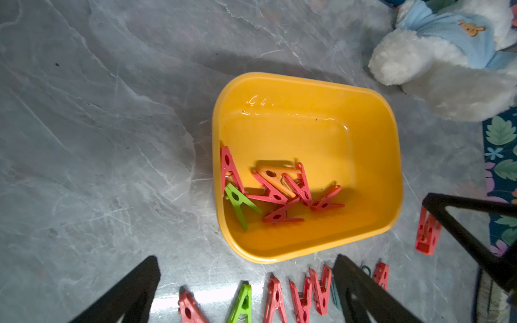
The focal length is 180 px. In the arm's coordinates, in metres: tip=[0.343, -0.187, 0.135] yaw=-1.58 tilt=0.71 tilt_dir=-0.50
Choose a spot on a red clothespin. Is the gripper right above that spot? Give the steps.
Red clothespin: at (429, 227)
Going straight down, the gripper lands at: (224, 238)
Gap right in the picture: about 0.175 m
Gap up in the picture: about 0.006 m
Picture right, in the arm's axes = (cos(yaw), sin(yaw)) = (cos(-1.58), sin(-1.58)) = (-0.009, -1.000)
Picture up, in the arm's axes = (-sin(yaw), cos(yaw)) = (1.000, -0.009)
Move = gap right * picture right + gap up * picture up = 0.175 * (-0.009, -1.000) + 0.006 * (1.000, -0.009) = (0.004, -0.175) m
New position = tip + move = (0.343, -0.187) + (0.004, -0.175) = (0.347, -0.362) m
Length of the move = sqrt(0.004^2 + (-0.175)^2) = 0.175 m
Lined up (within 0.02 m)? 0.175 >= 0.02, so no
